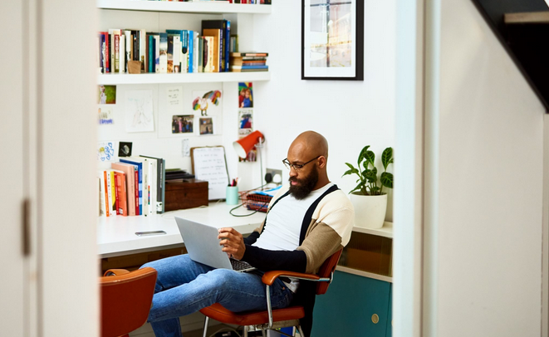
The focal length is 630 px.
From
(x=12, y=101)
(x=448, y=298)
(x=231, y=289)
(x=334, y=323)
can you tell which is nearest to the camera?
(x=12, y=101)

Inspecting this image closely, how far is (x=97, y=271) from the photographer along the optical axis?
3.56ft

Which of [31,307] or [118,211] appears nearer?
[31,307]

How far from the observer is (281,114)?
4.06 metres

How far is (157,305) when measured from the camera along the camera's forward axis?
9.08ft

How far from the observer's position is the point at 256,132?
4.11 metres

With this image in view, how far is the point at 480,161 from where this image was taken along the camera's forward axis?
173cm

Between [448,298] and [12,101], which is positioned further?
[448,298]

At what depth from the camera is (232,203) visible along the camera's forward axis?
4036 mm

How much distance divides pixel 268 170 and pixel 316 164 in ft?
3.34

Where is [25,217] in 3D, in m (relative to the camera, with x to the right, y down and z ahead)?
(-0.40, 0.08, 1.01)

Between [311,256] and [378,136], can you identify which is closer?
[311,256]

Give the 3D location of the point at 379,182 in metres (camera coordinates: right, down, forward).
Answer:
(0.58, 0.08, 3.48)

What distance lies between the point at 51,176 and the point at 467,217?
1126 mm

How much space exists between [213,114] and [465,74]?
9.01 ft

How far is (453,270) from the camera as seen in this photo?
168 cm

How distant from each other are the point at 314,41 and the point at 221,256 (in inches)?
59.1

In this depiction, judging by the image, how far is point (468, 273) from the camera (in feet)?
5.66

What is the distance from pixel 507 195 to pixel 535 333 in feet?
1.53

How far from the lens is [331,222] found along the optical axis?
2.96 meters

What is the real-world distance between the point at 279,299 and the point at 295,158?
73 centimetres

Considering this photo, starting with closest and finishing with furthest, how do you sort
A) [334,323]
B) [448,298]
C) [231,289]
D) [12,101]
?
[12,101]
[448,298]
[231,289]
[334,323]

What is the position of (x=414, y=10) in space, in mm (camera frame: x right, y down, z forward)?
(360, -408, 1610)
